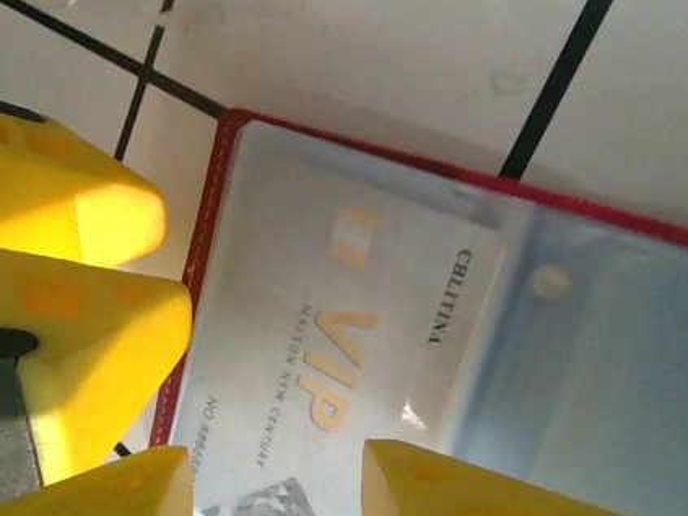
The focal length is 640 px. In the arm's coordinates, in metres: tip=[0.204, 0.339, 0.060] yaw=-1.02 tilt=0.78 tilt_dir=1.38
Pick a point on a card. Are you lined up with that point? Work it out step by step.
Card: at (357, 347)
Where the gripper would land if it went straight down: (382, 425)
Gap right in the picture ≈ -0.004 m
Gap up in the picture ≈ 0.014 m
Picture right, in the arm's axes = (cos(yaw), sin(yaw)) = (cos(-1.02), sin(-1.02)) = (0.523, -0.852)
Picture up, in the arm's axes = (-sin(yaw), cos(yaw)) = (0.852, 0.523)
Move = gap right * picture right + gap up * picture up = -0.004 * (0.523, -0.852) + 0.014 * (0.852, 0.523) = (0.010, 0.011) m
New position = tip + move = (0.204, 0.339) + (0.010, 0.011) = (0.214, 0.350) m
Distance to move = sqrt(0.010^2 + 0.011^2) = 0.015 m
Lined up (within 0.02 m)? 0.015 < 0.02, so yes
